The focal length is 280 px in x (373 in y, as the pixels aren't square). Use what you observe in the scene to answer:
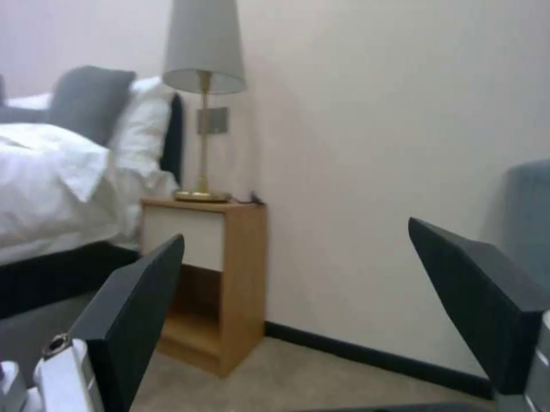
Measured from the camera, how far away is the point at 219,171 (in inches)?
52.27

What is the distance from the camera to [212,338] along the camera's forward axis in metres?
1.034

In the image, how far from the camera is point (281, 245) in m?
1.206

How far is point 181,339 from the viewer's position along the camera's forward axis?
102.8cm

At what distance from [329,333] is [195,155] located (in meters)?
0.870

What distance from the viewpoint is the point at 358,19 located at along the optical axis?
105.5 cm

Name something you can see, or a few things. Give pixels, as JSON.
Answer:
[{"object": "nightstand", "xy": [215, 274]}]

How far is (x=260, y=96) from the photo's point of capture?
1.236 m

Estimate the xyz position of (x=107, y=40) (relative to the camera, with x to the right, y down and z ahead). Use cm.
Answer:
(-96.0, -70.3, 160.8)

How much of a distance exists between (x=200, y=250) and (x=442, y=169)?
0.846 meters

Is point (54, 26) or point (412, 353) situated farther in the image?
point (54, 26)

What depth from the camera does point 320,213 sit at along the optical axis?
3.721 feet

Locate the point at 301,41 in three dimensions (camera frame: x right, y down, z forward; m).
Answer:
(0.107, -0.497, 1.152)

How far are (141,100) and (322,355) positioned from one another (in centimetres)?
113.1

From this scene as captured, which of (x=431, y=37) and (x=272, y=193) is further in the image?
(x=272, y=193)

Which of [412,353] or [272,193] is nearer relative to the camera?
[412,353]

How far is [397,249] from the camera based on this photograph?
3.342ft

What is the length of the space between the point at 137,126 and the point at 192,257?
578mm
